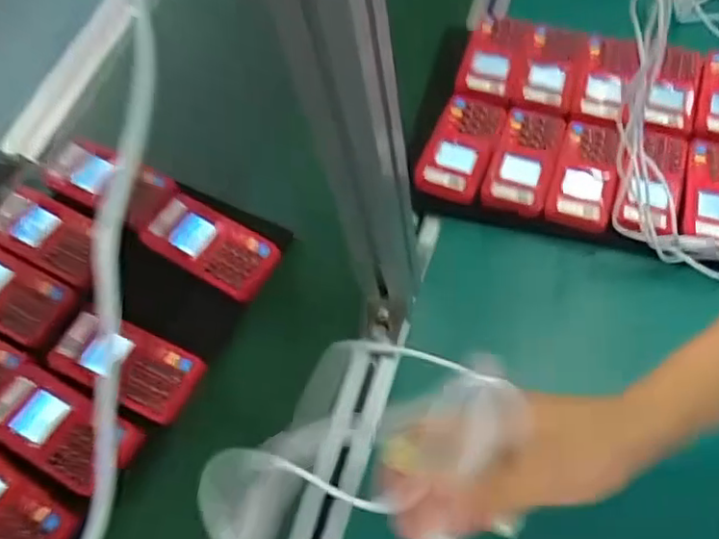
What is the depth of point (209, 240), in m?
0.567
